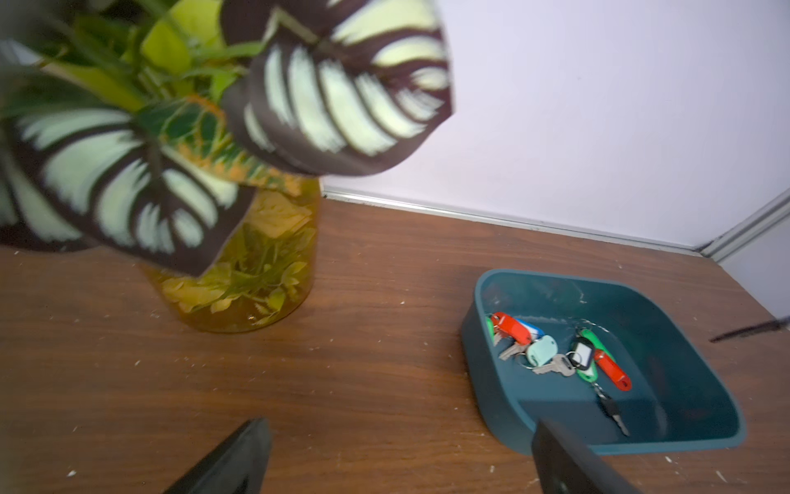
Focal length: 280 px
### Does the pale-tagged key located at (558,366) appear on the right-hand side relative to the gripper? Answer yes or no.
Yes

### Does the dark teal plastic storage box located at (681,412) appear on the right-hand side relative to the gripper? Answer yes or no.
Yes

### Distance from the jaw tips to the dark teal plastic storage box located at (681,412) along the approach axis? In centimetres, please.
Approximately 13.0 centimetres

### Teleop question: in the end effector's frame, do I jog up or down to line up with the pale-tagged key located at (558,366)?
Down

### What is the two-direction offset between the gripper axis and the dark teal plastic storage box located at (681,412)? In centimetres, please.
Right by 29.9 centimetres / down by 16.8 centimetres

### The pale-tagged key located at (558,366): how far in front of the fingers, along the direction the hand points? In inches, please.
Approximately 6.7 inches

